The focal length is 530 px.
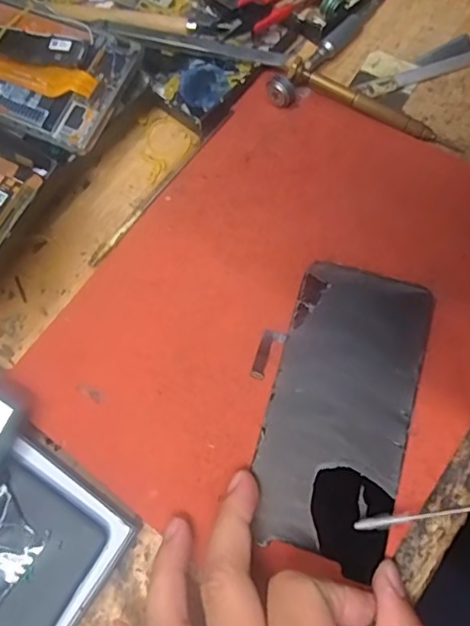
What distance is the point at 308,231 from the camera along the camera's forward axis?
30.0 cm

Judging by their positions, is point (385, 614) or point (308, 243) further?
point (308, 243)

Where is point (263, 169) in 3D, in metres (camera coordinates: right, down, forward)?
(0.017, -0.086, 0.313)

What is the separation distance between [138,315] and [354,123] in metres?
0.17

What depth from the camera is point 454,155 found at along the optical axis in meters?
0.31

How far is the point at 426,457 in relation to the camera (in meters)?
0.26

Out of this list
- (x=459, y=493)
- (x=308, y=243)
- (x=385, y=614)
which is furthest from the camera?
(x=308, y=243)

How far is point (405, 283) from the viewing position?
0.28 meters

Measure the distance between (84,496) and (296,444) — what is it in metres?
0.11

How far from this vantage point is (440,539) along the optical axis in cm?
25.8

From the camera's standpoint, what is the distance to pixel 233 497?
246 millimetres

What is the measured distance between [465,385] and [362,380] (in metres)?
0.05

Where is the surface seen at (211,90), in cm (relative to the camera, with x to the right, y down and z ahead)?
(-1.5, -14.1, 32.8)

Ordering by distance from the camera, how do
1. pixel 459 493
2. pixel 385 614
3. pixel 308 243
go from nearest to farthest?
1. pixel 385 614
2. pixel 459 493
3. pixel 308 243

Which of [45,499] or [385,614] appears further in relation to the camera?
[45,499]

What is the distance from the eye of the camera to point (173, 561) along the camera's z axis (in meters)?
0.24

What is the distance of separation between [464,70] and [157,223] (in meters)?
0.21

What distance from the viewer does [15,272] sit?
30.9 cm

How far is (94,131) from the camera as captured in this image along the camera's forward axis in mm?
286

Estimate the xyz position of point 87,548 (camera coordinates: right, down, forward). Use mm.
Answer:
(-71, 112, 260)

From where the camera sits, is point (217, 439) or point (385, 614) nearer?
point (385, 614)

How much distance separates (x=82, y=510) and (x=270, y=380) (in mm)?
111

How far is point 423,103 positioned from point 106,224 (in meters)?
0.21
